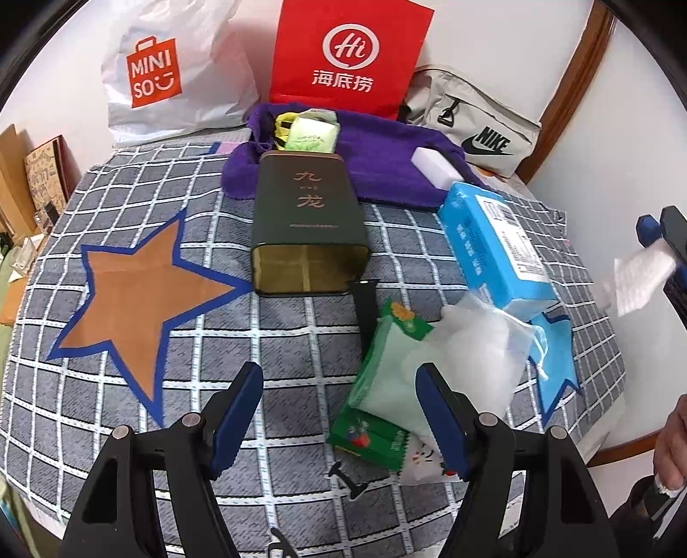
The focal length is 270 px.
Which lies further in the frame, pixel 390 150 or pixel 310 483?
pixel 390 150

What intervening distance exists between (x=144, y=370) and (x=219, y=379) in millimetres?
60

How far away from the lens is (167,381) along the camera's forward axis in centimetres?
14.1

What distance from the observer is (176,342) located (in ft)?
0.52

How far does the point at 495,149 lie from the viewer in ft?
1.44

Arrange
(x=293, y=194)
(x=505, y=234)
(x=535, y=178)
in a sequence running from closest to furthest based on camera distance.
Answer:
(x=293, y=194)
(x=505, y=234)
(x=535, y=178)

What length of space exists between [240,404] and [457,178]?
14.81 inches

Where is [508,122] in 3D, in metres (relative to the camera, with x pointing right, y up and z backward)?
(0.346, 0.340, -0.407)

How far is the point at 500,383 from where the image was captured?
15.9 centimetres

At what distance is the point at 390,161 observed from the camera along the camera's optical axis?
1.201 feet

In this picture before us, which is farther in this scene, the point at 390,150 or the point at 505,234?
the point at 390,150

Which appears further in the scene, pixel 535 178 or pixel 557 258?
pixel 535 178

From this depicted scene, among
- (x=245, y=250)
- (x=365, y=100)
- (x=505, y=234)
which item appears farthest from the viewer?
(x=365, y=100)

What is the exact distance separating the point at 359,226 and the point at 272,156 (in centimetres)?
10.9

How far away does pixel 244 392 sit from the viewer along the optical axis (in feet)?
0.29

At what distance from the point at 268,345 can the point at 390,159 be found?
322 mm

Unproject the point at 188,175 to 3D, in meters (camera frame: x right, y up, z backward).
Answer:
(-0.183, 0.127, -0.261)

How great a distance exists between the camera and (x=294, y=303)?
20.2cm

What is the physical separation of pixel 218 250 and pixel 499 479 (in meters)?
0.23

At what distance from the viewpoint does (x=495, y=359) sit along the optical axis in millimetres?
167

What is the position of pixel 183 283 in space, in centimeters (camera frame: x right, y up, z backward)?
(-12.8, -0.2, -18.5)

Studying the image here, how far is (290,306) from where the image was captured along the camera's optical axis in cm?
19.9

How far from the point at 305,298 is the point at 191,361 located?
10.0cm
